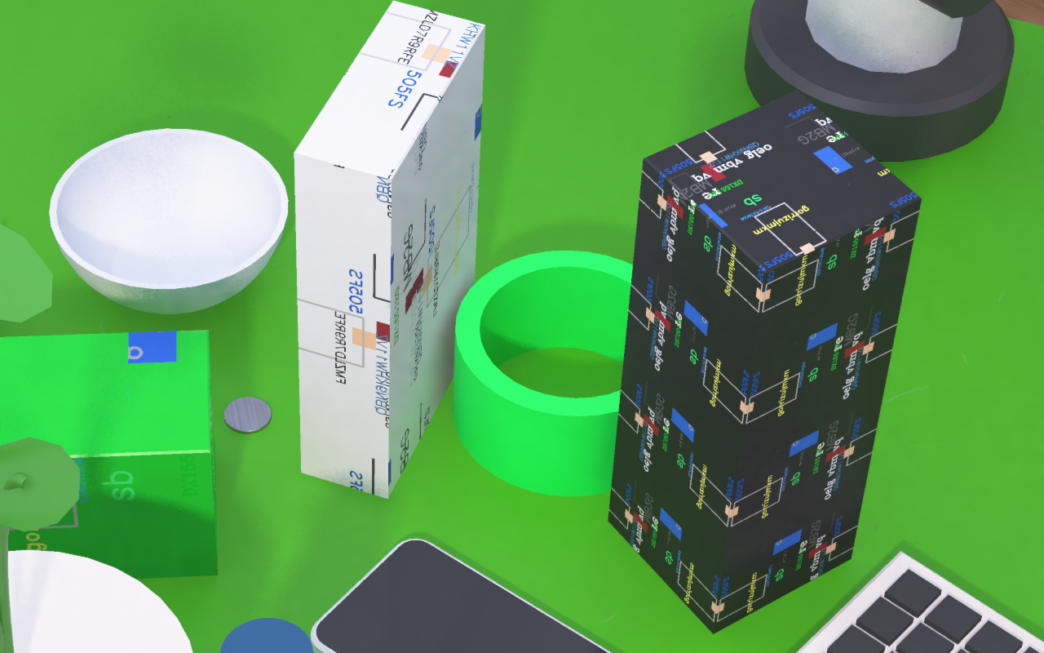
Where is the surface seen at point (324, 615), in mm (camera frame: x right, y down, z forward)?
(-77, 112, 1062)

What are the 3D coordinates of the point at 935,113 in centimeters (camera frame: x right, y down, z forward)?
(18.9, -9.8, 125.3)

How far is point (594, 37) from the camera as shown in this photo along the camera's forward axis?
1.33 metres

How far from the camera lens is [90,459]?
1.03m

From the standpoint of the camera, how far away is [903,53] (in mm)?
1259

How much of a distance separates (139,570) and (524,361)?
198 millimetres

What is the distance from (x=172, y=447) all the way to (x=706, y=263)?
0.22m

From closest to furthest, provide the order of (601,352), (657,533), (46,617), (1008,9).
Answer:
(46,617)
(657,533)
(601,352)
(1008,9)

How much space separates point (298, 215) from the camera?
1.02m

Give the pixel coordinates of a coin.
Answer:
(247, 415)

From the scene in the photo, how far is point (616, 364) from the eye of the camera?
3.853 feet

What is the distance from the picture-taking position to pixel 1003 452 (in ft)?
3.77

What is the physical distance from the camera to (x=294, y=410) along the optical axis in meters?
1.15

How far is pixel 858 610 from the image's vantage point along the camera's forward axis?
106.6 centimetres

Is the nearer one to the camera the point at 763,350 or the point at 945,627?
the point at 763,350

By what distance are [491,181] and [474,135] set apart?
0.552ft

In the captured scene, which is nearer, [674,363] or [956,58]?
[674,363]

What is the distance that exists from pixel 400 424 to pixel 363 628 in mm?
90
